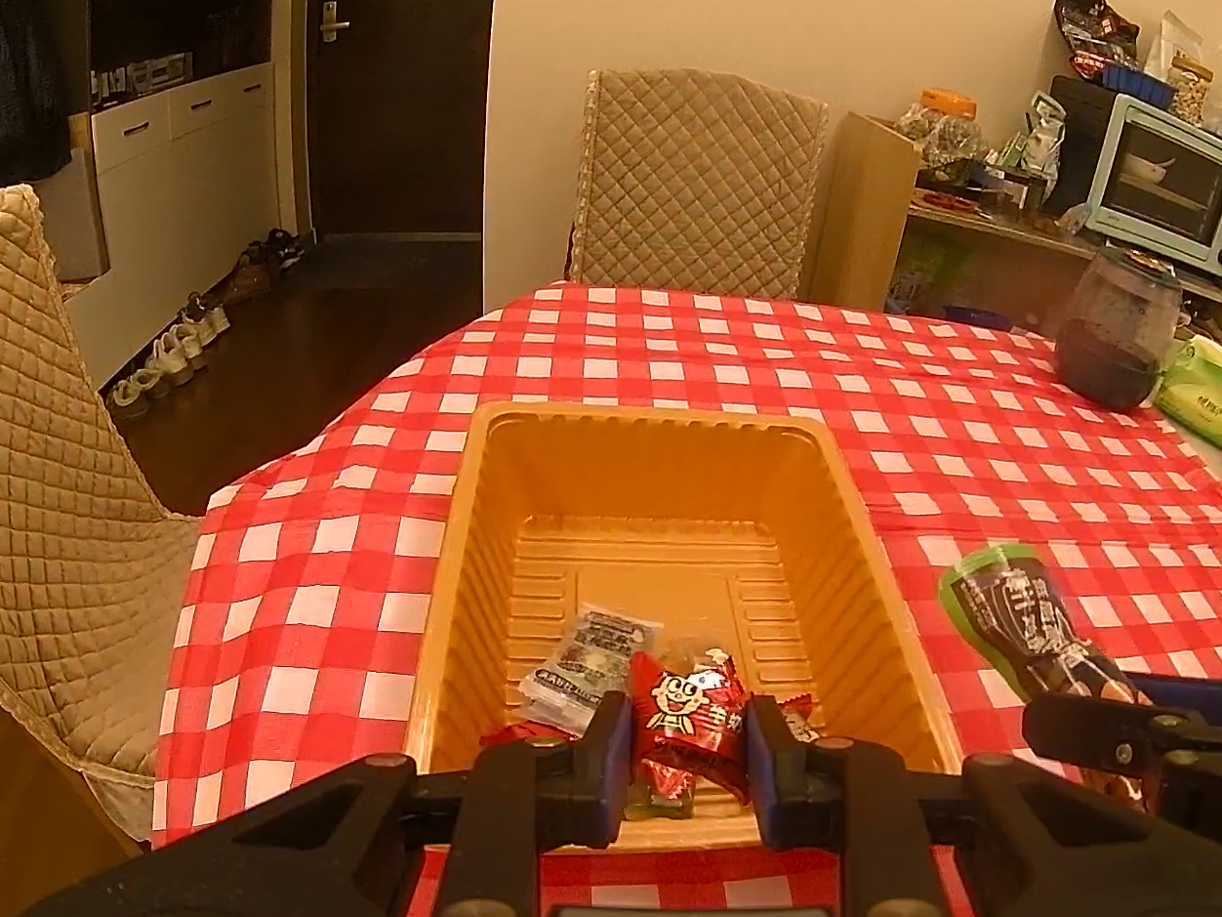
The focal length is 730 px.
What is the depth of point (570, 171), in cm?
137.5
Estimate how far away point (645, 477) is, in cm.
44.4
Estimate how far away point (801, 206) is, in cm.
123.9
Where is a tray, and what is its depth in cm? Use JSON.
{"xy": [730, 529], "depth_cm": 45.9}
